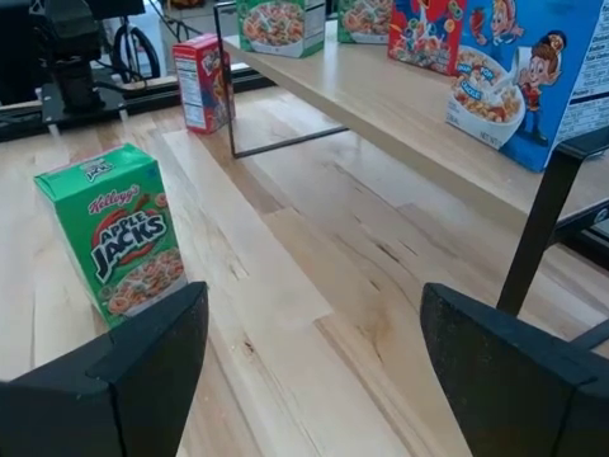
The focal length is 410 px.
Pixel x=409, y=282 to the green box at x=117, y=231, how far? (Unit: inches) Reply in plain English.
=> The straight-line distance between pixel x=409, y=282 and the green box at x=117, y=231 is 9.3 inches.
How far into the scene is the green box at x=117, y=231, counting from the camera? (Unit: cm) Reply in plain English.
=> Measured from the camera, the green box at x=117, y=231 is 27.7 centimetres away.
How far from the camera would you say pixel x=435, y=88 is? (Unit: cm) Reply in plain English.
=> Measured from the camera, pixel x=435, y=88 is 30.1 centimetres away.
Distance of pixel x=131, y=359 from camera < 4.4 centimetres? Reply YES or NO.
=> NO
